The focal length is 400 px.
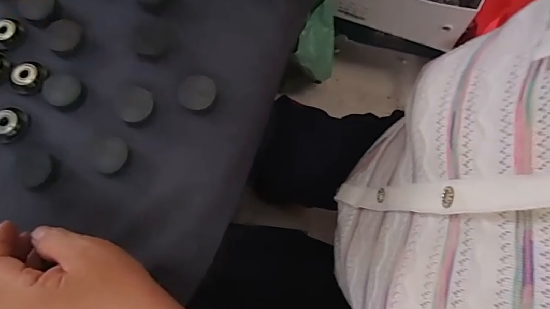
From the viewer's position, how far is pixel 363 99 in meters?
0.937

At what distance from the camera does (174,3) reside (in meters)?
0.386

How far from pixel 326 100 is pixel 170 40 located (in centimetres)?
60.3

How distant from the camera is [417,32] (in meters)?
0.819

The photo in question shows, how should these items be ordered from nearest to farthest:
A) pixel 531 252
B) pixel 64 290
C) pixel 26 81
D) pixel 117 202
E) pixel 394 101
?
pixel 531 252
pixel 64 290
pixel 117 202
pixel 26 81
pixel 394 101

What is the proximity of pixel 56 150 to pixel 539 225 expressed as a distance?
0.340 m

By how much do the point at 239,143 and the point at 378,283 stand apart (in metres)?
0.163

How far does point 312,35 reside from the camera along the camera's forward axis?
0.804 meters

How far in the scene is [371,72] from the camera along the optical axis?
95.8cm

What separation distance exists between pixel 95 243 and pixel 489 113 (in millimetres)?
247

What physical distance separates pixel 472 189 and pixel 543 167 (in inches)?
1.57

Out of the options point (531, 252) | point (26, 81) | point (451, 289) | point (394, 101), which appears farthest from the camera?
point (394, 101)

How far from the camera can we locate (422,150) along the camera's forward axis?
26.3cm

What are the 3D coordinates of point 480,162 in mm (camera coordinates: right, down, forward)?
(108, 5, 213)

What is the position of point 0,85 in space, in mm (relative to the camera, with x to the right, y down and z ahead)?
(-247, -62, 358)

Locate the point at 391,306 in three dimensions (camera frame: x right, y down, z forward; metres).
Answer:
(0.071, 0.092, 0.241)

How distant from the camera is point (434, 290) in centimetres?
21.8

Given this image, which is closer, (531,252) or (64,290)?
(531,252)

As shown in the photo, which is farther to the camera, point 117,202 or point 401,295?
point 117,202

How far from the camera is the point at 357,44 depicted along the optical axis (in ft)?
3.177

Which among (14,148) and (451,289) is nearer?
(451,289)

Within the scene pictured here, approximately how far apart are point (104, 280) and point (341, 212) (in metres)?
0.221

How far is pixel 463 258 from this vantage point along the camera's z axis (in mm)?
209
